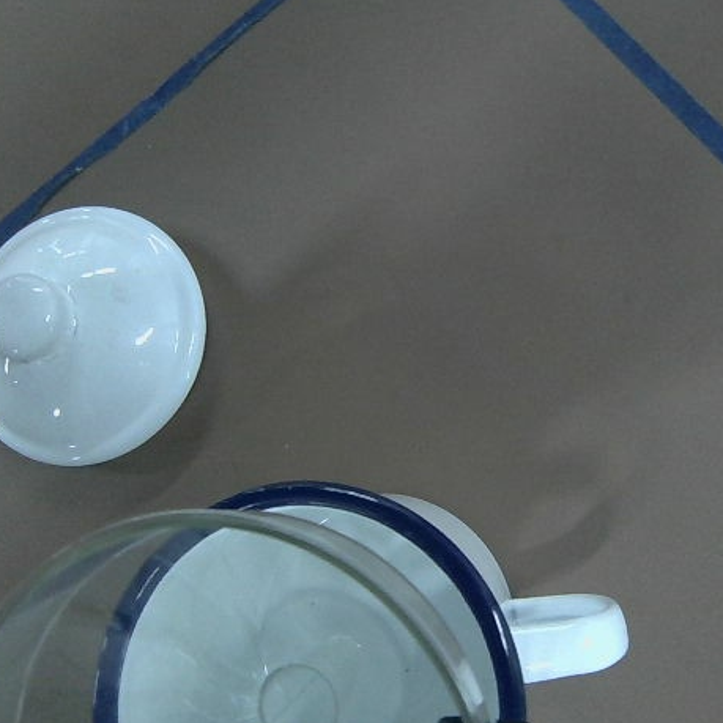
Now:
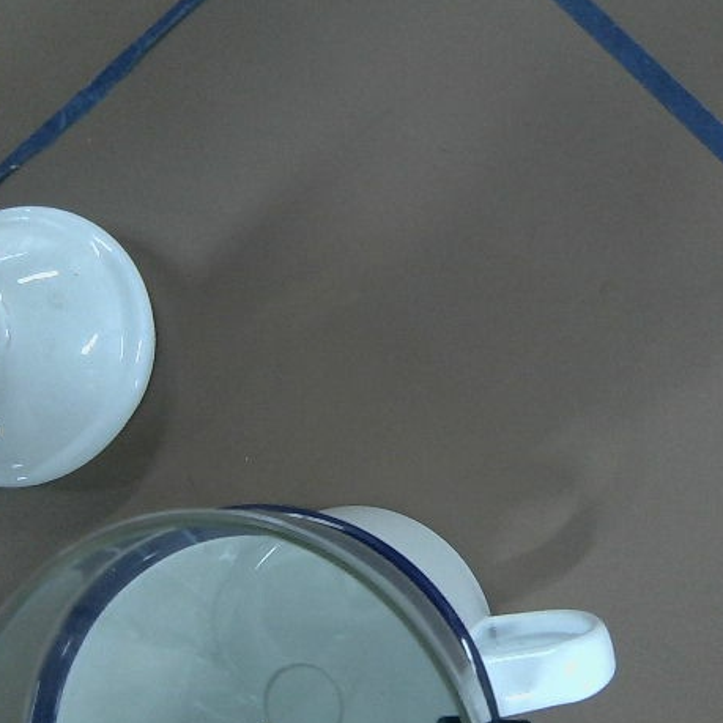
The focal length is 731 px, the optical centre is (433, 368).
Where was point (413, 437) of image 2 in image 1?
[443, 431]
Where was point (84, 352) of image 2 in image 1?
[140, 342]
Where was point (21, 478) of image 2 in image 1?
[75, 457]
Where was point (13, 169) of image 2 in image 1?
[78, 171]
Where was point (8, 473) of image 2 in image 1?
[64, 452]
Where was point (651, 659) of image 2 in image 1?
[661, 645]
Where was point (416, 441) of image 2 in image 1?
[446, 435]
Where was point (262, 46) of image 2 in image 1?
[312, 64]
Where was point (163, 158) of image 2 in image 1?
[217, 165]
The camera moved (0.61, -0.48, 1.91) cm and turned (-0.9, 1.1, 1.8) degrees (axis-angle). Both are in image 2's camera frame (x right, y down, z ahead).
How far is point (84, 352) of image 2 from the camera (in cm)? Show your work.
Match in image 1: (140, 342)
Lens distortion: small
Corrected for the turn = (140, 342) rotated by (0.9, -1.1, -1.8) degrees = (123, 340)
Disparity in x = 123 - 84 = 39 px
Pixels from centre = 123 - 433 = -310 px
Depth = (focal length × move right - pixels from centre × move ahead) / disparity = (731 × 0.61 - (-310) × 1.91) / 39 = (445.91 - (-592.1)) / 39 = 1038.01 / 39 = 26.6 cm
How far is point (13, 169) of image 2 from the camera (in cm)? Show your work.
Match in image 1: (78, 171)
Lens distortion: small
Corrected for the turn = (78, 171) rotated by (0.9, -1.1, -1.8) degrees = (53, 168)
Disparity in x = 53 - 13 = 40 px
Pixels from centre = 53 - 433 = -380 px
Depth = (focal length × move right - pixels from centre × move ahead) / disparity = (731 × 0.61 - (-380) × 1.91) / 40 = (445.91 - (-725.8)) / 40 = 1171.71 / 40 = 29.3 cm
